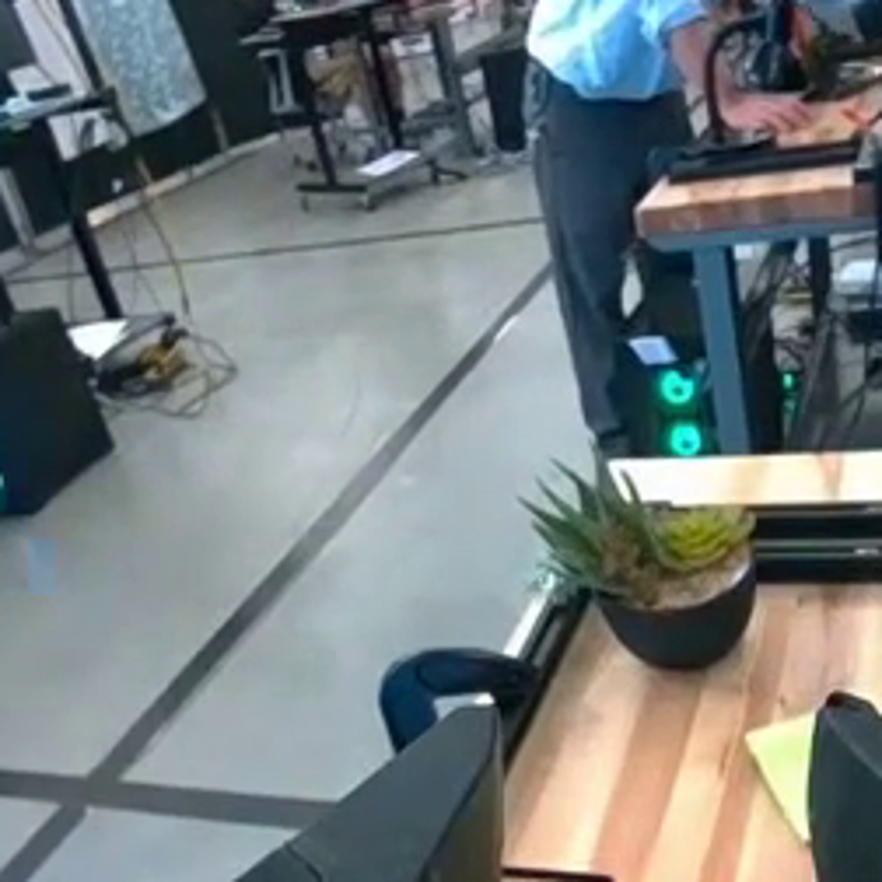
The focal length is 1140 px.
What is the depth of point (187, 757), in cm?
215.2
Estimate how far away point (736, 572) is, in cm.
66.3
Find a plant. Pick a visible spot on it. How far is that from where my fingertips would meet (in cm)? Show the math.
Where the fingertips would meet: at (672, 761), depth ≈ 11.0 cm
Plant: at (656, 554), depth ≈ 66.8 cm
Forward = object depth − fingertip depth = 66.8 − 11.0 = 55.8 cm
Right of the fingertips ≈ 4.2 cm
Down from the fingertips ≈ -2.4 cm
Distance = √(forward² + right² + down²) = √(55.8² + 4.2² + (-2.4)²) = 56.0 cm
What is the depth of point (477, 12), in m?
5.95
